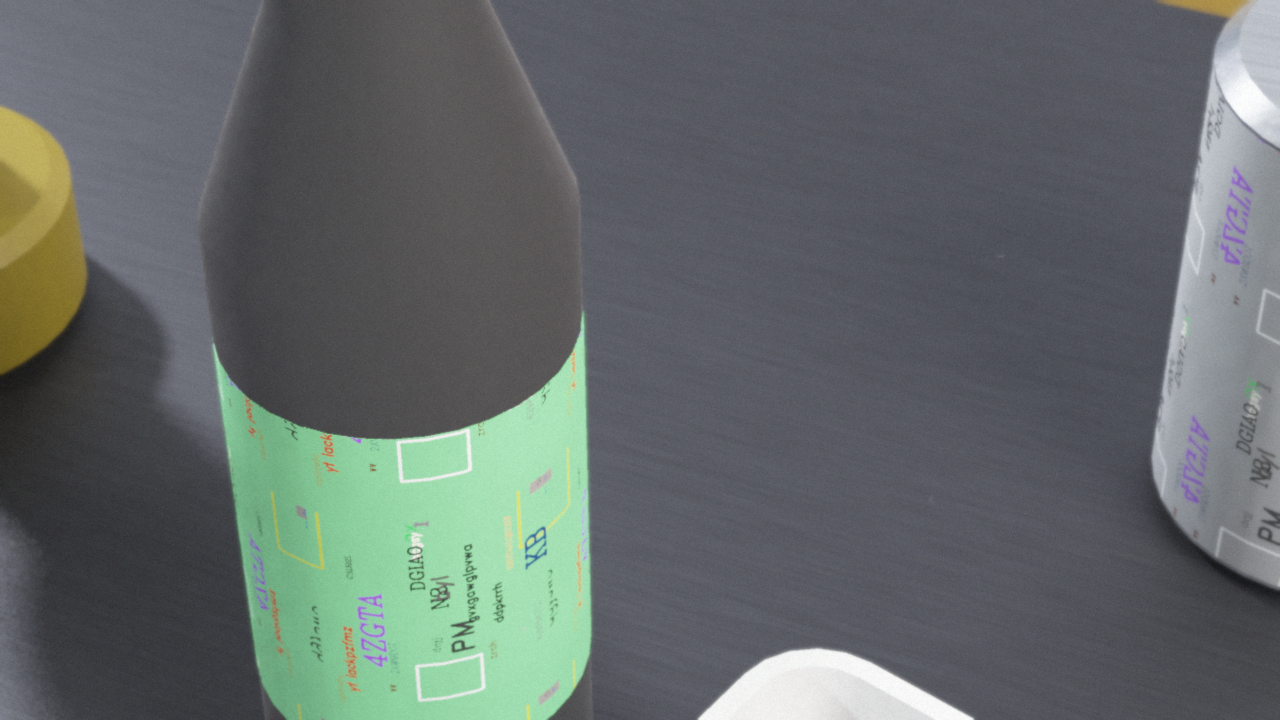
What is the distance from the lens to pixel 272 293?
0.413 meters

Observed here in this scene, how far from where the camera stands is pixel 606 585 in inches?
22.17

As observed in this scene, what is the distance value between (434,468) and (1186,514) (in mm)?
198

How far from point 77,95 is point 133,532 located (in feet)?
0.536

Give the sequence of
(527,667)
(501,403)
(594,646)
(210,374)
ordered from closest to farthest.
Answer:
(501,403)
(527,667)
(594,646)
(210,374)

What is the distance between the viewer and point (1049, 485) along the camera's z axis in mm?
585

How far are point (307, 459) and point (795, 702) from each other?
10.4 cm

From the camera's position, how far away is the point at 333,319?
0.411 metres

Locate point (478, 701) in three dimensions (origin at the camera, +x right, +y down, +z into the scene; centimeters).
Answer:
(-2.7, 5.8, 46.7)

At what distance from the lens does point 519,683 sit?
47.0 centimetres

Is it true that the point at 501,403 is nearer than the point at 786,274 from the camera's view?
Yes

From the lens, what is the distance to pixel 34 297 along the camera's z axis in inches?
23.86

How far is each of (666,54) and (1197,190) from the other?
0.684 feet

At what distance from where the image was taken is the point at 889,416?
23.71 inches

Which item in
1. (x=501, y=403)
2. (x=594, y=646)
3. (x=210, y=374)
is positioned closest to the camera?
(x=501, y=403)

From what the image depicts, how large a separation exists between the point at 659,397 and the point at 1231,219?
14.4 cm

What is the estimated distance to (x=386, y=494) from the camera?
1.420 ft

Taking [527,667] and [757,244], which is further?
[757,244]

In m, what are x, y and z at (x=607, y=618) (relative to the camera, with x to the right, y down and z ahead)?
(-0.007, 0.052, 0.556)

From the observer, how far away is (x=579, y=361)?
1.467 feet

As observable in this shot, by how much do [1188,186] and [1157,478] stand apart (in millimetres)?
113

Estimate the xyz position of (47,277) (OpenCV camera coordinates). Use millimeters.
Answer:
(-131, -18, 608)
